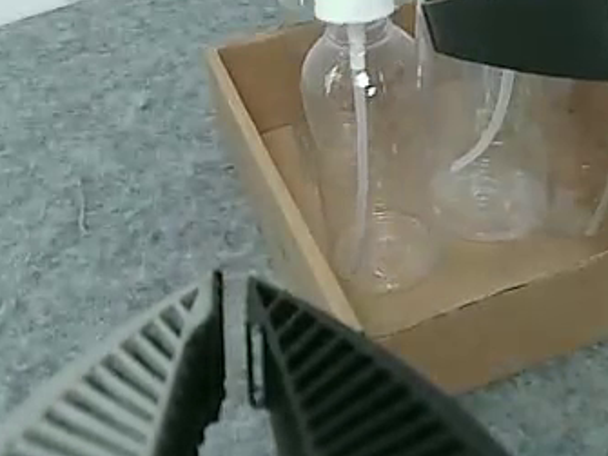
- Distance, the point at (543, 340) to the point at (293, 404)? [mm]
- About 183 millimeters, straight-line.
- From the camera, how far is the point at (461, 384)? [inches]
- About 10.5 inches from the camera.
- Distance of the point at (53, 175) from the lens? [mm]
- It's about 364 millimeters away.
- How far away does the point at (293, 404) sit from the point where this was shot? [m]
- It's 0.102 meters away.
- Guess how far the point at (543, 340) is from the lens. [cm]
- It's roughly 26.7 centimeters from the lens.
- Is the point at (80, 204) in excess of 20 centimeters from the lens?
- yes
